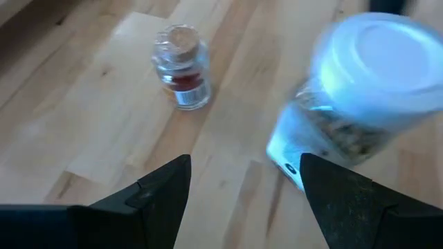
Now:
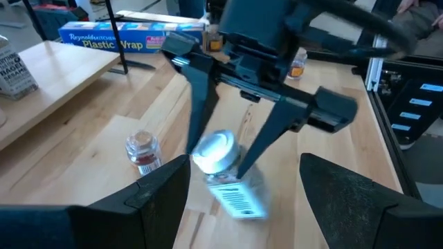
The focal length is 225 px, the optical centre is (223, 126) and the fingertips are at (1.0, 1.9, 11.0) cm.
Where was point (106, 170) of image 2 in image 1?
[125, 96]
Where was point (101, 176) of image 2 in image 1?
[119, 104]
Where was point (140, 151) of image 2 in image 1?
[178, 64]
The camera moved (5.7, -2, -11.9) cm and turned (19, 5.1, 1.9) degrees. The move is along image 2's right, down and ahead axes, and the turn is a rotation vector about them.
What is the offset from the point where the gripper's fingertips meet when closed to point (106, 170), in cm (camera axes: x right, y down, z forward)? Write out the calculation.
Same point in image 1: (125, 96)
Lens distortion: small
With the camera's turn undone = (125, 96) rotated by (-19, -5.1, -1.9) degrees = (99, 176)
Disparity in x = 99 - 106 = -7 px, too small to triangulate
Depth ≈ 30.8 cm
Right of the camera ≈ -16.2 cm
Down from the camera ≈ 6.1 cm
Offset = (right, down, depth) - fingertips = (-16.2, 6.1, 30.8) - (1.0, 1.9, 11.0) = (-17.2, 4.2, 19.8) cm
Would the fingertips close on that exact spot? no
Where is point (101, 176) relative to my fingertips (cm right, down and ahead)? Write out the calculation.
Same point in image 1: (119, 104)
Lens distortion: small, but the point shifts too little to triangulate reliably
Depth ≈ 30.1 cm
Right of the camera ≈ -16.5 cm
Down from the camera ≈ 6.7 cm
Offset = (right, down, depth) - fingertips = (-16.5, 6.7, 30.1) - (1.0, 1.9, 11.0) = (-17.5, 4.8, 19.1) cm
Would the fingertips close on that exact spot? no
